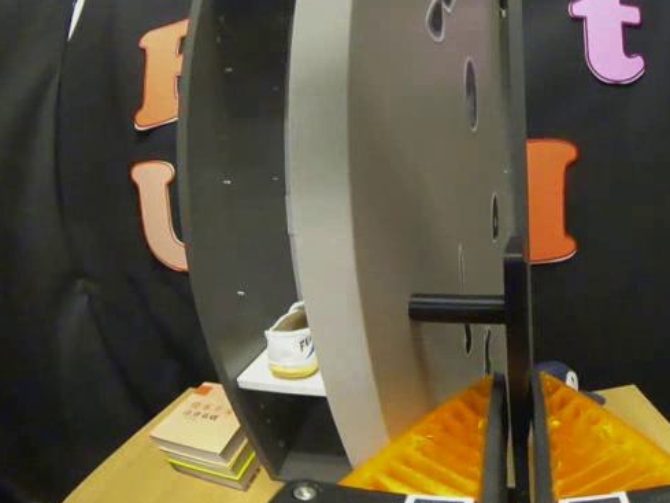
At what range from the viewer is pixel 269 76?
2.275 ft

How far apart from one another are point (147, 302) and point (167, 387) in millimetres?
280

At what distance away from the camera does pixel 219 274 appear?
578 millimetres

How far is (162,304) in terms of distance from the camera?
1.135 m

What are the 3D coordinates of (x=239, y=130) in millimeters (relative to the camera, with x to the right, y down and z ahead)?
(-147, -185, 617)

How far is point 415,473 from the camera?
0.315 ft

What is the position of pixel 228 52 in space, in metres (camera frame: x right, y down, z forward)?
(-0.168, -0.289, 0.550)

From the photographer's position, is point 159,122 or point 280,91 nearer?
point 280,91

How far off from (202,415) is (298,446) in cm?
23.0

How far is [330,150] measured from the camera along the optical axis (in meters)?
0.106

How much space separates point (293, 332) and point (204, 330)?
11.5 cm

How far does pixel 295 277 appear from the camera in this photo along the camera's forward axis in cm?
83.6

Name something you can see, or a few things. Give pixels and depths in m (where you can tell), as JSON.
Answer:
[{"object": "white shoe", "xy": [291, 341], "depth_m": 0.566}, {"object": "dark cabinet", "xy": [226, 159], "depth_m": 0.589}, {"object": "grey cabinet door", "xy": [391, 130]}]

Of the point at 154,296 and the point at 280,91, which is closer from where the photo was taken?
the point at 280,91

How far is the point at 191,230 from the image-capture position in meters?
0.517

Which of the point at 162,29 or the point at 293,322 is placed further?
the point at 162,29

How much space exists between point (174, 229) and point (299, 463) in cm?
69.2

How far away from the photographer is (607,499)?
0.206 ft
